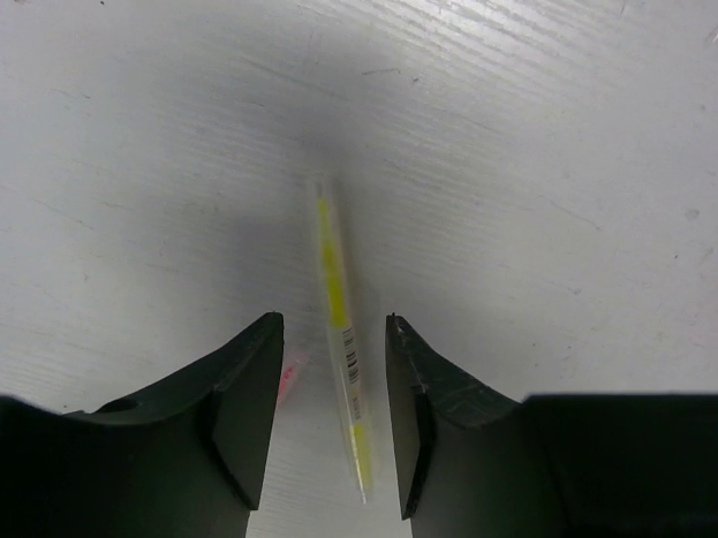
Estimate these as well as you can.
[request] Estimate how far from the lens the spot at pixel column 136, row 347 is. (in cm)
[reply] 17.4 centimetres
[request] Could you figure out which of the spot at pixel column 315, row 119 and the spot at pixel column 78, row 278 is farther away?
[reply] The spot at pixel column 78, row 278
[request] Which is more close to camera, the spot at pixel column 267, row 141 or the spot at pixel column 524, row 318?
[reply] The spot at pixel column 267, row 141
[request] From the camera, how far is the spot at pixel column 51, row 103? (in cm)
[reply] 13.3 centimetres
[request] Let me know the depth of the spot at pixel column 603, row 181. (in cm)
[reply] 14.6 centimetres
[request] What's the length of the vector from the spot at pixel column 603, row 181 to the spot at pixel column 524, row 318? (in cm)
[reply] 5.5 centimetres
